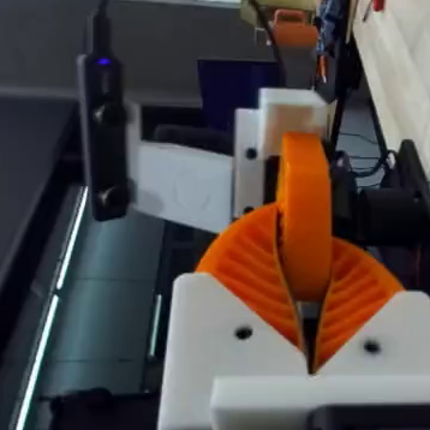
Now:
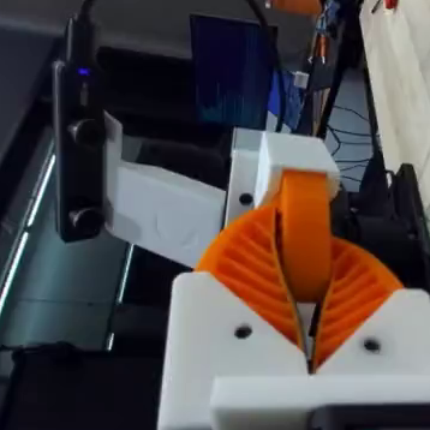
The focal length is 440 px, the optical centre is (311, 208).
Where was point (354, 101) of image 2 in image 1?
[360, 127]
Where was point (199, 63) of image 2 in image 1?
[210, 104]
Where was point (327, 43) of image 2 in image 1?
[326, 63]
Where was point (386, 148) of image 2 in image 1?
[388, 137]
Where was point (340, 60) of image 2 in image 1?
[339, 75]
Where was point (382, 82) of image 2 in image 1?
[378, 80]
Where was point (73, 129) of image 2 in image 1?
[98, 113]
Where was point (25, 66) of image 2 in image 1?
[48, 131]
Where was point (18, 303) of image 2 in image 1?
[53, 359]
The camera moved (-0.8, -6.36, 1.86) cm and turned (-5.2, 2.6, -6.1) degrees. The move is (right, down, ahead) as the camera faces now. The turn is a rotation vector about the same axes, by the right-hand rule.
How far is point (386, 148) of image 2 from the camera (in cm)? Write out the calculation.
Same point in image 1: (388, 137)
Lens distortion: small
Without the rotation = (388, 137) rotated by (5.2, -2.6, 6.1) degrees = (378, 104)
Parallax in y = 104 - 148 = -44 px
Pixels from centre = 104 - 208 = -104 px
Depth = (focal length * move down - pixels from centre * move ahead) / parallax = (440 * (-6.36) - (-104) * 1.86) / (-44) = (-2798.4 - (-193.44)) / (-44) = -2604.96 / (-44) = 59.2 cm
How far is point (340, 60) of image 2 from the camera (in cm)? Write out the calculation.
Same point in image 1: (339, 75)
Lens distortion: small
Without the rotation = (339, 75) rotated by (5.2, -2.6, 6.1) degrees = (336, 33)
Parallax in y = 33 - 60 = -27 px
Pixels from centre = 33 - 208 = -175 px
Depth = (focal length * move down - pixels from centre * move ahead) / parallax = (440 * (-6.36) - (-175) * 1.86) / (-27) = (-2798.4 - (-325.5)) / (-27) = -2472.9 / (-27) = 91.6 cm
